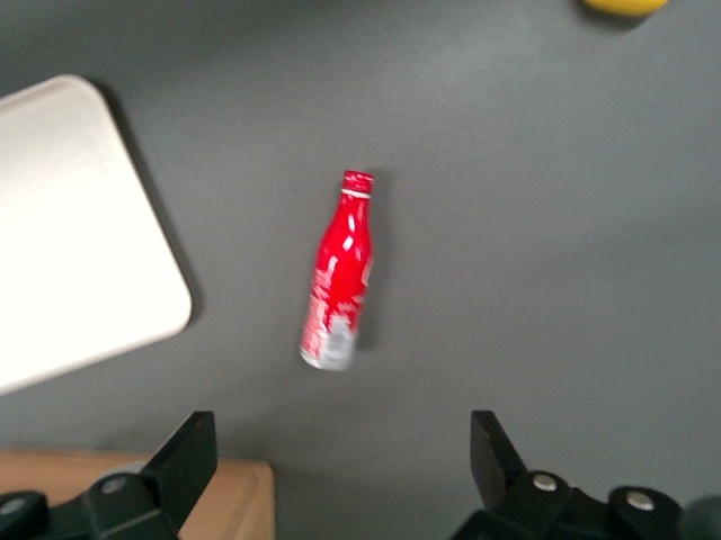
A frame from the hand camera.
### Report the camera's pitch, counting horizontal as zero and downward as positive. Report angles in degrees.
78

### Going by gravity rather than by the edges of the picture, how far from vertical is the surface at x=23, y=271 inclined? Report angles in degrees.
90

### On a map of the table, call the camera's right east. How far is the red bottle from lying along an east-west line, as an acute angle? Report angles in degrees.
79

